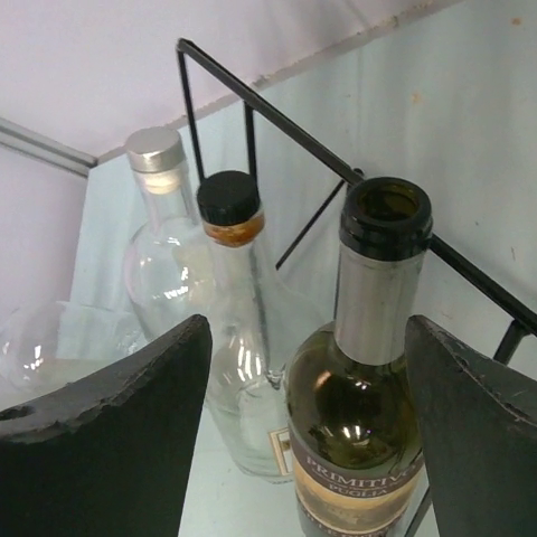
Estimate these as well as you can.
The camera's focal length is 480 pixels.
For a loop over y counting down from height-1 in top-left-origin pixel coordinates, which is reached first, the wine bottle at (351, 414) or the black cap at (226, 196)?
the wine bottle
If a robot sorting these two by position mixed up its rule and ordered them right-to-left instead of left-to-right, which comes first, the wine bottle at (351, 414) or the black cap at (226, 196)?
the wine bottle
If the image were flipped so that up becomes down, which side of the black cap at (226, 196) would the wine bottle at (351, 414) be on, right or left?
right
